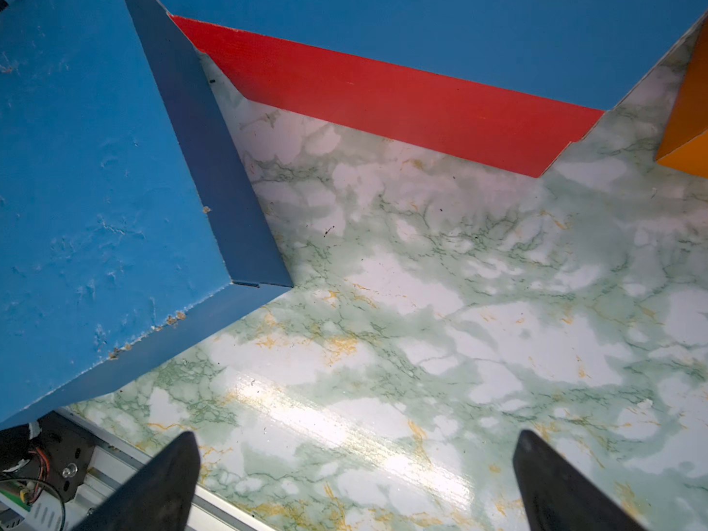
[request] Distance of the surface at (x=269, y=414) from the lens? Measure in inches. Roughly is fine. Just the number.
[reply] 13
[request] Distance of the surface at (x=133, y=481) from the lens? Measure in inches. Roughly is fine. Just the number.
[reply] 3
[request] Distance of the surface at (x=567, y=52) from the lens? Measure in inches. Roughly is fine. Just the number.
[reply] 6
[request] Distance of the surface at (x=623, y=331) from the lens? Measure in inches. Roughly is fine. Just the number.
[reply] 11
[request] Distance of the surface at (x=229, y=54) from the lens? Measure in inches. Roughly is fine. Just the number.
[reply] 11
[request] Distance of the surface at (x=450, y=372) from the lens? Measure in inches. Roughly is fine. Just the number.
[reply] 12
